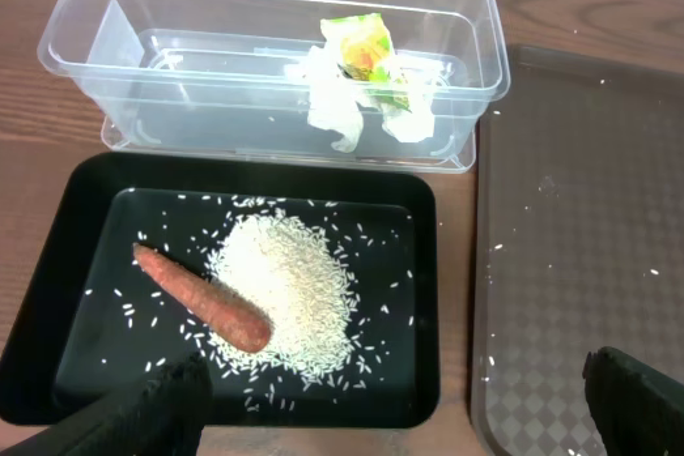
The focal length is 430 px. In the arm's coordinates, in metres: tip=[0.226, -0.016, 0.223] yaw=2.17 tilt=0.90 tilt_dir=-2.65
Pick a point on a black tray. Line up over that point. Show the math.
Black tray: at (52, 327)
Where the gripper would land: (346, 404)
Gap right in the picture: about -0.205 m
Gap up in the picture: about 0.044 m
Picture right, in the arm's axes = (cos(yaw), sin(yaw)) = (cos(2.17), sin(2.17)) = (-0.564, 0.826)
Picture up, in the arm's axes = (-sin(yaw), cos(yaw)) = (-0.826, -0.564)
Move = gap right * picture right + gap up * picture up = -0.205 * (-0.564, 0.826) + 0.044 * (-0.826, -0.564) = (0.079, -0.194) m
New position = tip + move = (0.226, -0.016) + (0.079, -0.194) = (0.305, -0.210) m
Length of the move = sqrt(0.079^2 + (-0.194)^2) = 0.209 m
Lined up already (within 0.02 m)? 0.209 >= 0.02, so no
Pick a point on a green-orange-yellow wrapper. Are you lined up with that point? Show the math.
Green-orange-yellow wrapper: at (364, 45)
Where the gripper would land: (346, 404)
Gap right in the picture: about -0.004 m
Gap up in the picture: about 0.294 m
Picture right, in the arm's axes = (cos(yaw), sin(yaw)) = (cos(2.17), sin(2.17)) = (-0.564, 0.826)
Picture up, in the arm's axes = (-sin(yaw), cos(yaw)) = (-0.826, -0.564)
Move = gap right * picture right + gap up * picture up = -0.004 * (-0.564, 0.826) + 0.294 * (-0.826, -0.564) = (-0.241, -0.169) m
New position = tip + move = (0.226, -0.016) + (-0.241, -0.169) = (-0.015, -0.185) m
Length of the move = sqrt((-0.241)^2 + (-0.169)^2) = 0.294 m
Lined up (within 0.02 m)? 0.294 >= 0.02, so no
